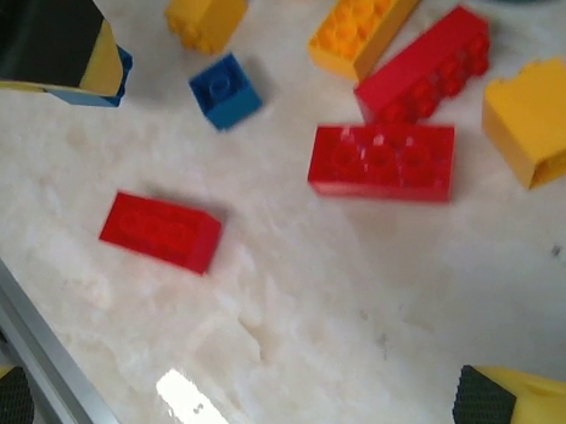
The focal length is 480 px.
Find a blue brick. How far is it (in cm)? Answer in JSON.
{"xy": [227, 98], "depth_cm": 27.5}
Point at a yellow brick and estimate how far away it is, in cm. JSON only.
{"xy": [547, 122], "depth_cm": 18.8}
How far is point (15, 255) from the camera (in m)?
0.33
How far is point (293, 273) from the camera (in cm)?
24.2
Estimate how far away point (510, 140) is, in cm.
19.8
